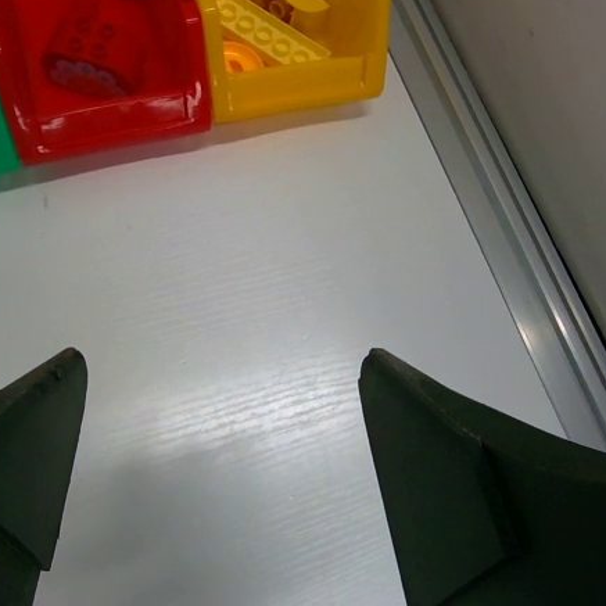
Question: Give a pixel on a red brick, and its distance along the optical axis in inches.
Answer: x=92, y=45, 13.5 inches

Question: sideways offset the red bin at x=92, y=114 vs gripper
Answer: 3.1 inches left to line up with the red bin at x=92, y=114.

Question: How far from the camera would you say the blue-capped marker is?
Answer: The camera can't see the blue-capped marker from here.

